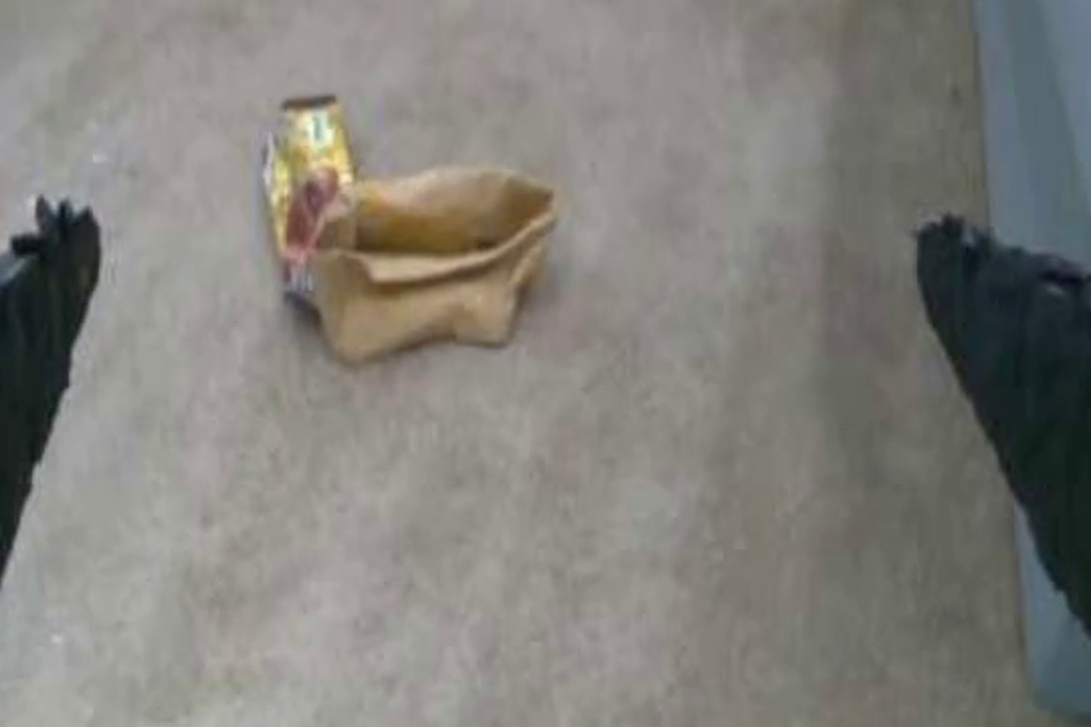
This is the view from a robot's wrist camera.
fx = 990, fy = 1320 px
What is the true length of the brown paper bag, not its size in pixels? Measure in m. Around 0.168 m
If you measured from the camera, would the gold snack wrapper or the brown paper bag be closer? The brown paper bag
